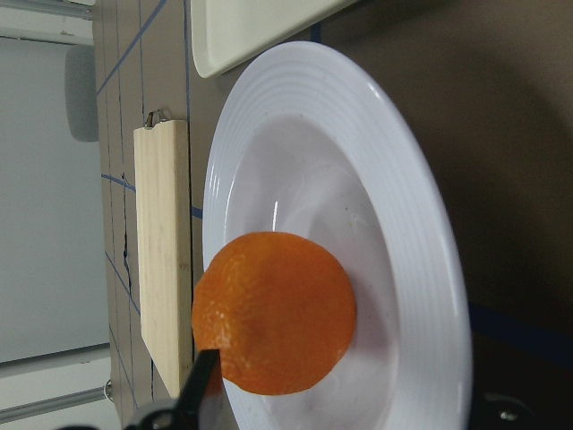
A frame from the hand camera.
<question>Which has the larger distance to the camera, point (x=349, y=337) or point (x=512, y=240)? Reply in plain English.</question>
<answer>Farther: point (x=349, y=337)</answer>
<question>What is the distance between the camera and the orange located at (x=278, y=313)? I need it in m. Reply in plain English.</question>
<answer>It's roughly 0.157 metres from the lens.</answer>
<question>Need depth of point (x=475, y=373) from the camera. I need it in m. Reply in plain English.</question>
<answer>Point (x=475, y=373) sits about 0.142 metres away.</answer>
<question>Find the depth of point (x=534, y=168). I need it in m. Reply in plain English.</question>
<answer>It's 0.121 metres away.</answer>
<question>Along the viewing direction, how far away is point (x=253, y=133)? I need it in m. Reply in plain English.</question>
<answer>I'd say 0.225 metres.</answer>
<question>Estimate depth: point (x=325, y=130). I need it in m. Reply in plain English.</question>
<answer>Roughly 0.164 metres from the viewpoint.</answer>
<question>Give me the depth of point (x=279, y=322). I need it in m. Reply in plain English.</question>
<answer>0.157 metres or so.</answer>
